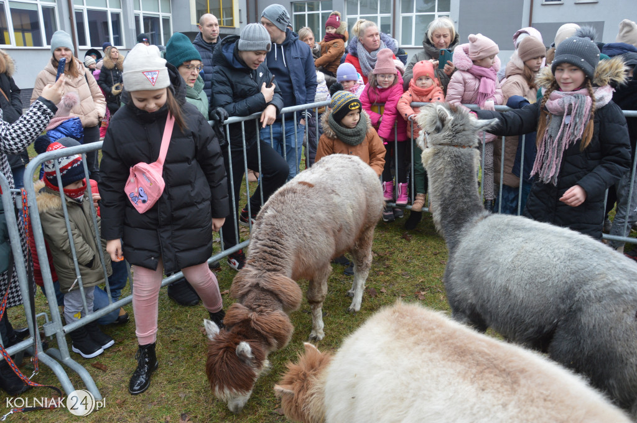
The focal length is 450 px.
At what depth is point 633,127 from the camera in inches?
196

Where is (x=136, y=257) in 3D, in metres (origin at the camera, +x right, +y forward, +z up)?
(-1.31, 3.27, -0.33)

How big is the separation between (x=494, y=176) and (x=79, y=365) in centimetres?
490

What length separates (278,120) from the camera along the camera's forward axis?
5656 millimetres

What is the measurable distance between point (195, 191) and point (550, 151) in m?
2.64

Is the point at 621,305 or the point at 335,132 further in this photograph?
the point at 335,132

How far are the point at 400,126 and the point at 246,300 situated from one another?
3899 mm

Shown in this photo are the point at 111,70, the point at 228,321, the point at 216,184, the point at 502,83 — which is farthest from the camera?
the point at 111,70

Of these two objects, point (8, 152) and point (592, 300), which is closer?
point (592, 300)

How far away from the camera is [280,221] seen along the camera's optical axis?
3.42 m

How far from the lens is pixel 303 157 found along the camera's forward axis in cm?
895

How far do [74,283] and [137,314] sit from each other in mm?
658

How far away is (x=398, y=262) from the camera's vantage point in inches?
217

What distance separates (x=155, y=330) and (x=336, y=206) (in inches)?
68.9

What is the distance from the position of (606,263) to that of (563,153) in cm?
148

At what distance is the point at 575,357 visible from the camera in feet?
6.79

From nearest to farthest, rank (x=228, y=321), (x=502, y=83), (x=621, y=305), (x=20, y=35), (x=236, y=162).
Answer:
(x=621, y=305)
(x=228, y=321)
(x=236, y=162)
(x=502, y=83)
(x=20, y=35)

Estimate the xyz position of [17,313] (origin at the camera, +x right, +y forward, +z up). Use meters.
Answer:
(-3.06, 4.60, -1.03)

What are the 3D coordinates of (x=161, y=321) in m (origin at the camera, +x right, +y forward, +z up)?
(-1.52, 4.39, -1.06)

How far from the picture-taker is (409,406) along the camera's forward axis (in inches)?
52.5

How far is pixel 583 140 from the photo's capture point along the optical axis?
10.6ft

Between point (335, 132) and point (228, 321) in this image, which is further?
point (335, 132)

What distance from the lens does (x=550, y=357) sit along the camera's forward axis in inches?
86.7
